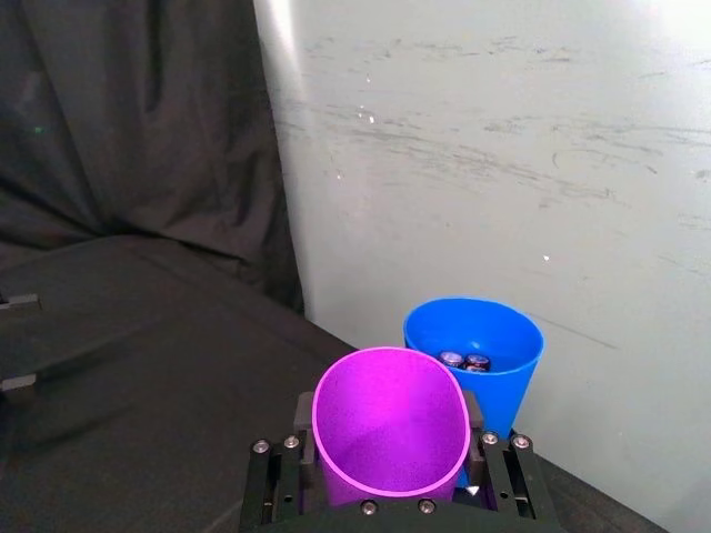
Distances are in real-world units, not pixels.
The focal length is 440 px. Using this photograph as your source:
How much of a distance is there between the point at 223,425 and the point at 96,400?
133 millimetres

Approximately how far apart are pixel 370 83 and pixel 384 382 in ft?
2.025

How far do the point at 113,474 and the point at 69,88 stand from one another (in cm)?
54.1

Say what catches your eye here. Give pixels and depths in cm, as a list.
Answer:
- blue cup (477, 344): 23.6 cm
- purple cup (388, 429): 17.2 cm

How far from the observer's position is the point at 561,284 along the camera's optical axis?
1.856 ft

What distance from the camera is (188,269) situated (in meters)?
0.645

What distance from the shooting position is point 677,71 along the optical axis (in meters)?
0.410

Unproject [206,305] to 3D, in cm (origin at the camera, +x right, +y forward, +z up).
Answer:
(-18.9, 55.5, -4.9)

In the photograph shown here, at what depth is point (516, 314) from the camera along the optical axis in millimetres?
217

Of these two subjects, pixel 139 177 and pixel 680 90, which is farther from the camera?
pixel 139 177

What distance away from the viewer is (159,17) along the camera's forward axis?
2.056 ft

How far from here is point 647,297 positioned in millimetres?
496

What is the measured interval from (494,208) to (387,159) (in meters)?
0.204

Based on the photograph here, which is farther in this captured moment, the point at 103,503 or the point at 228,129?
the point at 228,129

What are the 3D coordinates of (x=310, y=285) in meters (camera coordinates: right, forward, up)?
(-0.104, 1.023, -0.044)

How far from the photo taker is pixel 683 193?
438 millimetres

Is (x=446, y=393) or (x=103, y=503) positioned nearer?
(x=446, y=393)

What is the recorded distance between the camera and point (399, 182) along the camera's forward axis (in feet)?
2.334
